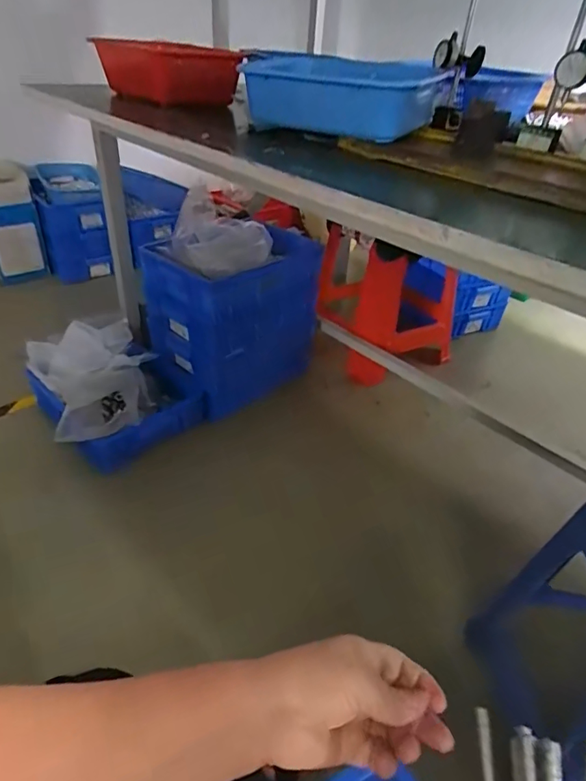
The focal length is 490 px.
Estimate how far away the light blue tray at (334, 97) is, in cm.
69.9
